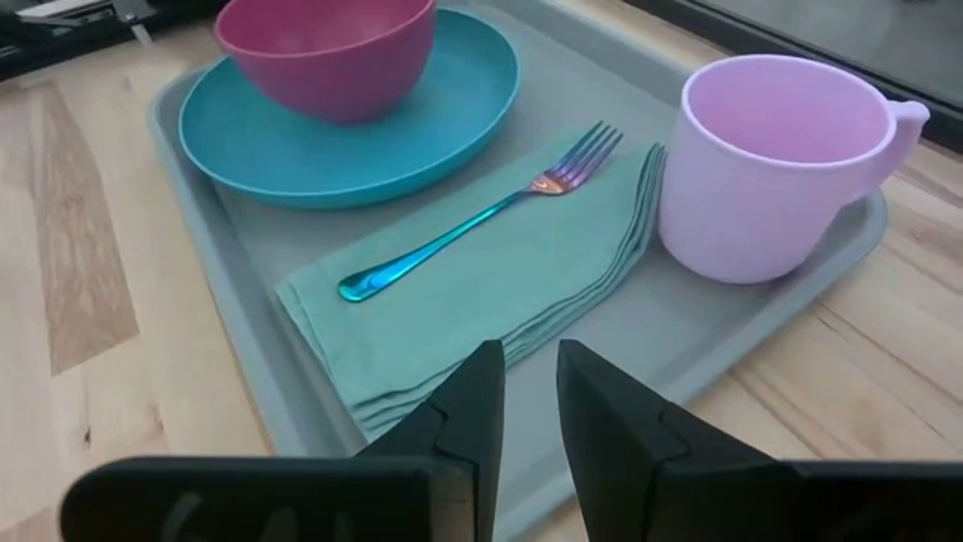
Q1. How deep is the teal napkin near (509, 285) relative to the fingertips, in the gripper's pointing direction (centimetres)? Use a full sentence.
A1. Along where the gripper points, the separation between its tips and the teal napkin near (509, 285) is 16.4 centimetres.

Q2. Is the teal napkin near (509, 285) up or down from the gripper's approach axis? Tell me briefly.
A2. It's down.

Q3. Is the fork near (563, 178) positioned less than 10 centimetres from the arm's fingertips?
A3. No

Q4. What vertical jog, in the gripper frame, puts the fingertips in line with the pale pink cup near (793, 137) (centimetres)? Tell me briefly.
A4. It's 3.4 centimetres up in the gripper's frame.

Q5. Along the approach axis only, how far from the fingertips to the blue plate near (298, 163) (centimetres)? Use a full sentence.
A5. The gripper's remaining advance to be level with the blue plate near (298, 163) is 26.4 centimetres.

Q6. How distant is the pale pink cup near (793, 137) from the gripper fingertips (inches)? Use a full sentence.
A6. The pale pink cup near (793, 137) lies roughly 8.8 inches from the fingertips.

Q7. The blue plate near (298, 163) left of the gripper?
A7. Yes

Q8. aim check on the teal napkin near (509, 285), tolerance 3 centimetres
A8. No

